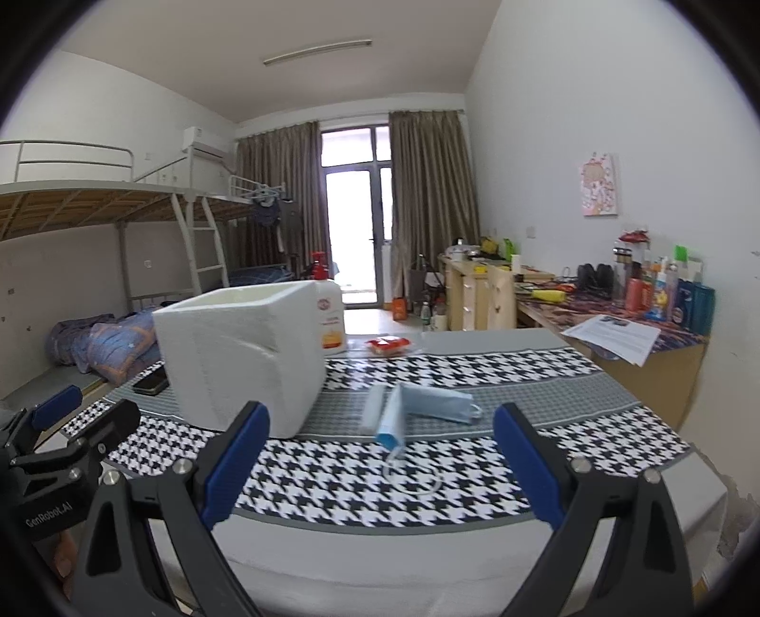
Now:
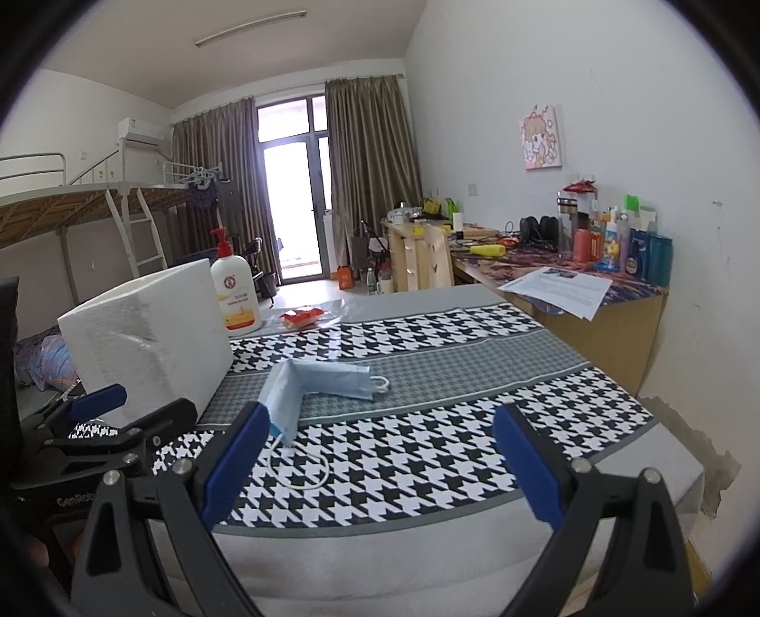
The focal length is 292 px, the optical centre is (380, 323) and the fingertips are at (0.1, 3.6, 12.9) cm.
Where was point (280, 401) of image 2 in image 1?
[397, 419]
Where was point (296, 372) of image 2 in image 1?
[403, 395]
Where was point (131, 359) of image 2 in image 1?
[245, 365]
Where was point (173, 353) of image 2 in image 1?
[287, 365]
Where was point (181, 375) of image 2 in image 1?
[292, 387]
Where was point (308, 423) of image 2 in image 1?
[414, 439]
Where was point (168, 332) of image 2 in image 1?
[286, 345]
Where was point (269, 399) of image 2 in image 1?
[386, 417]
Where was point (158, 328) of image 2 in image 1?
[281, 340]
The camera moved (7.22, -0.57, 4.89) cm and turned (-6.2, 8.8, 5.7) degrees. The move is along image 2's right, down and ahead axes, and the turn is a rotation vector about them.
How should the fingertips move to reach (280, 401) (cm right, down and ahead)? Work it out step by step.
Same point in image 1: (397, 419)
Lens distortion: too large to triangulate
Depth by eye ≈ 25.0 cm
Right of the camera ≈ -9.2 cm
Down from the camera ≈ 7.2 cm
From the fingertips = (right, down, depth) − fingertips = (-9.2, 7.2, 25.0) − (0.1, 3.6, 12.9) = (-9.3, 3.6, 12.1) cm
Between the fingers? no
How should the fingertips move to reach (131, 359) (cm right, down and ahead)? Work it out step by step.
Same point in image 1: (245, 365)
Lens distortion: too large to triangulate
Depth by eye ≈ 21.3 cm
Right of the camera ≈ -25.3 cm
Down from the camera ≈ 3.6 cm
From the fingertips = (right, down, depth) − fingertips = (-25.3, 3.6, 21.3) − (0.1, 3.6, 12.9) = (-25.4, 0.0, 8.4) cm
Between the fingers? no
